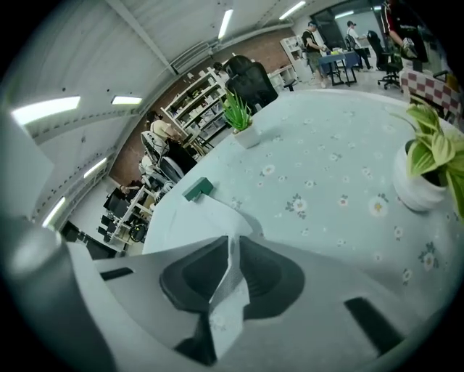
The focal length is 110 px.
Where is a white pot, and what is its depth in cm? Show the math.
Position in the image: (249, 137)
Edges: (238, 143), (257, 133)
Apparent size = sqrt((257 - 238)^2 + (143 - 133)^2) = 21 px
Physical size: about 4.7 cm
Depth = focal length * physical size / apparent size = 110 * 4.7 / 21 = 24.6 cm
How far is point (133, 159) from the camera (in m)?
3.57
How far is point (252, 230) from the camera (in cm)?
13.0
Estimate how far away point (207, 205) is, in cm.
19.1
